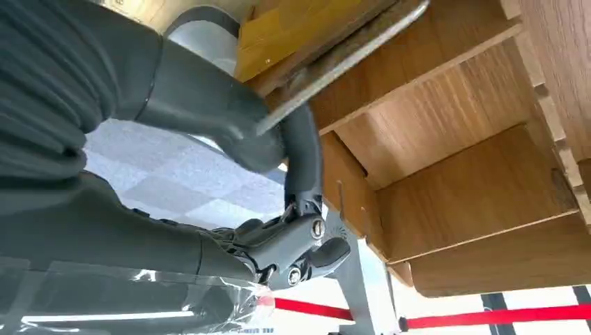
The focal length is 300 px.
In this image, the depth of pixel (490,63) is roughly one hundred forty-eight millimetres.
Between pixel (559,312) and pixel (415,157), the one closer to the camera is pixel (415,157).
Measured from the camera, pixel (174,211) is two thousand three hundred forty millimetres away.
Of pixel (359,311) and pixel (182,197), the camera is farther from pixel (182,197).
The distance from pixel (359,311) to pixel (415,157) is one thousand one hundred fourteen millimetres.
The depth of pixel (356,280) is one thousand two hundred two millimetres.
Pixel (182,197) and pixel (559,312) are two thousand seventy-six millimetres apart.
